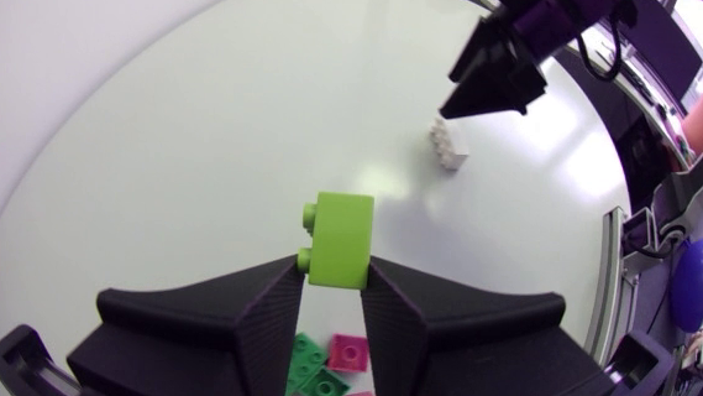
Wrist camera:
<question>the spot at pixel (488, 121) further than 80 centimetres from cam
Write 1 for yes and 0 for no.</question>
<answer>0</answer>
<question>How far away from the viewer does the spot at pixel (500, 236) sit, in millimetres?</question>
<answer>288 millimetres.</answer>
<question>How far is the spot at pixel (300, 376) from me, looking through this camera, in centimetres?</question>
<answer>19.1 centimetres.</answer>
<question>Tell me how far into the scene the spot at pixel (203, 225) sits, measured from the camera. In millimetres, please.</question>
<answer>257 millimetres.</answer>
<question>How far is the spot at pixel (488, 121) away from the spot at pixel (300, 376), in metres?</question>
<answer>0.392 metres.</answer>
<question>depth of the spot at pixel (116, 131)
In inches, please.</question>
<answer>11.5 inches.</answer>
